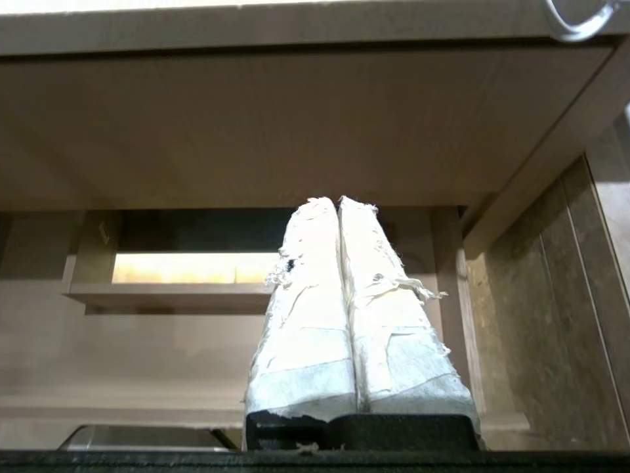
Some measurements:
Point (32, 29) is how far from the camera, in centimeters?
About 31 cm

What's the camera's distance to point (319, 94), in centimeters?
About 42 cm

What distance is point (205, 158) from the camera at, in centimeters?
About 53 cm

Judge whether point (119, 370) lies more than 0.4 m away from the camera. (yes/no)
Yes

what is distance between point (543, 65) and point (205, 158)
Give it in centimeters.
About 38 cm

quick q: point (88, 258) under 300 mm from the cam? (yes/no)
No

